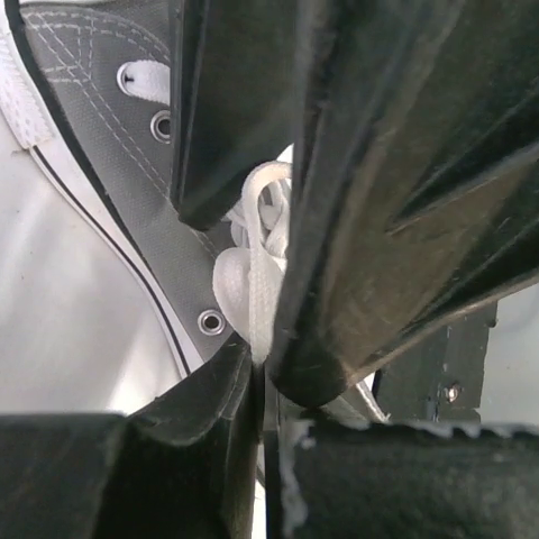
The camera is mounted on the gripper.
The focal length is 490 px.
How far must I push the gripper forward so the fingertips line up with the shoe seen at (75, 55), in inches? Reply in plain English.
Counting only the direction the gripper points, the shoe seen at (75, 55) is ahead of the jaw tips by 2in.
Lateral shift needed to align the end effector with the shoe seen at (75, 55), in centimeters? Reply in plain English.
The left/right gap between the gripper fingers and the shoe seen at (75, 55) measures 5cm left.
